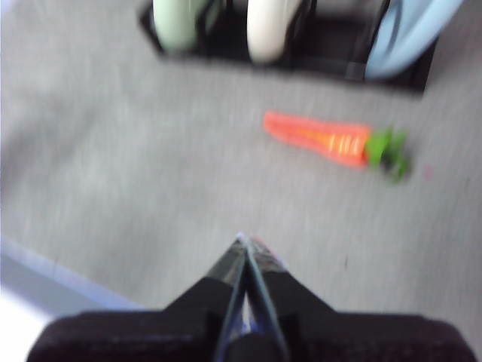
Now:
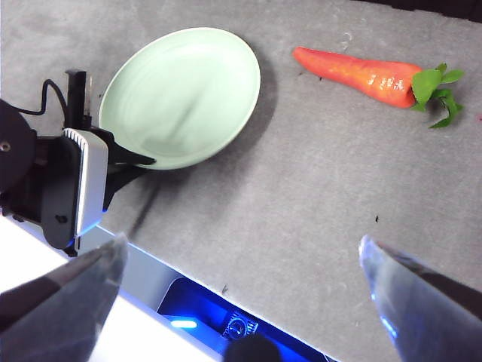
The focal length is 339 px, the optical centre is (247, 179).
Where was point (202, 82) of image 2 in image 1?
[181, 150]
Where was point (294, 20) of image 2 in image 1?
[262, 97]
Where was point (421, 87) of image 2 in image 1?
[372, 149]
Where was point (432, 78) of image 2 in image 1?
[380, 141]
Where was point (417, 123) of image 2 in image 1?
[374, 180]
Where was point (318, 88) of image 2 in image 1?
[287, 153]
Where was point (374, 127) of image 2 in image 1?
[338, 185]
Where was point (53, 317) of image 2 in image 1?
on the gripper
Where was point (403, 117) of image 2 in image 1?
[361, 175]
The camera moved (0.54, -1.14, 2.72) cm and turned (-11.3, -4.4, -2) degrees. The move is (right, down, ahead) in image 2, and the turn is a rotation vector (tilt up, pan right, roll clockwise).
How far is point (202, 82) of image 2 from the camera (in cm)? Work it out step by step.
Match in image 1: (181, 150)
Lens distortion: small
With the camera's turn undone = (181, 150) rotated by (11.3, 4.4, 2) degrees = (208, 79)
Shift in x = 208 - 202 = 6 px, too small to triangulate
Depth by eye ≈ 42.4 cm
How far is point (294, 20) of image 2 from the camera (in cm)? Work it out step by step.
Match in image 1: (262, 97)
Lens distortion: small
With the camera's turn undone = (262, 97) rotated by (11.3, 4.4, 2) degrees = (295, 22)
Shift in y = 22 - 20 = 2 px, too small to triangulate
Depth by eye ≈ 41.1 cm
